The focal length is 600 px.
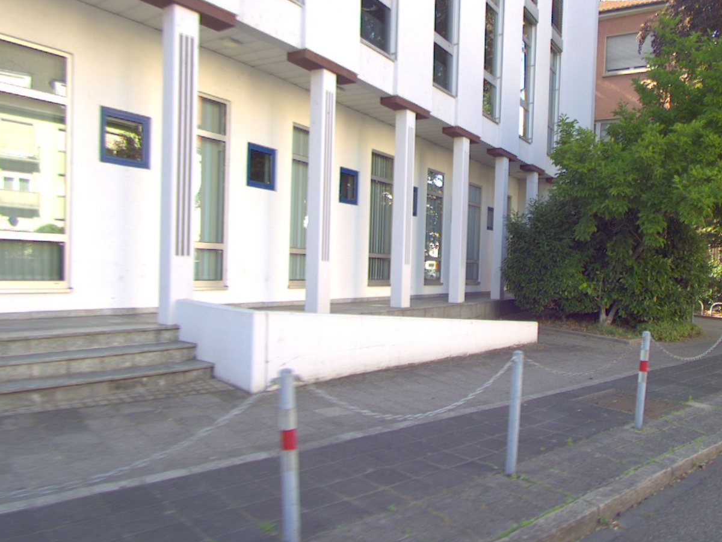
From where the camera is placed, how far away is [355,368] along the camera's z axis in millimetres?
7182

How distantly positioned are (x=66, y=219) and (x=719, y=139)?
10031 mm

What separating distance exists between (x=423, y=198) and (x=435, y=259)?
169cm

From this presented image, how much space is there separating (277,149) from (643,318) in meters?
9.17

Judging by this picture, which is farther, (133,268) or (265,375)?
(133,268)

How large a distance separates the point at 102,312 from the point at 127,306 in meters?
0.34

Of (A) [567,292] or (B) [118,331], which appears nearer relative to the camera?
(B) [118,331]

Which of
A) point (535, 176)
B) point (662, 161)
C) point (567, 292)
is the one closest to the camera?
point (662, 161)

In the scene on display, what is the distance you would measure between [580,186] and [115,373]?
29.1ft

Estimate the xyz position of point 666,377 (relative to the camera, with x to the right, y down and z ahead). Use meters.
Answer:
(4.24, 1.42, 7.86)

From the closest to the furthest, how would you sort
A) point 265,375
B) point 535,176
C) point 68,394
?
point 68,394 → point 265,375 → point 535,176

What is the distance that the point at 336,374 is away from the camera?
6.94 m

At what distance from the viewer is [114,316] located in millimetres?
7735

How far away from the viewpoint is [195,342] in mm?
6777

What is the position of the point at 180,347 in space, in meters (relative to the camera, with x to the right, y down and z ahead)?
(-1.90, 0.79, 6.63)

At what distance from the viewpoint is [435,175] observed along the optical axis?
14.9 meters

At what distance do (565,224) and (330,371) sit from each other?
781cm

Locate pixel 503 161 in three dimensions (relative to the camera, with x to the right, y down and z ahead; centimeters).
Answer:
(360, -264, 1474)

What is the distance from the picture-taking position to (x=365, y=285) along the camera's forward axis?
12280 mm

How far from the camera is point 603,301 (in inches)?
506

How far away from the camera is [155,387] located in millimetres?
6042

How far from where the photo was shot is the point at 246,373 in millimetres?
6187

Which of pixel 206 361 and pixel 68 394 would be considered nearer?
pixel 68 394
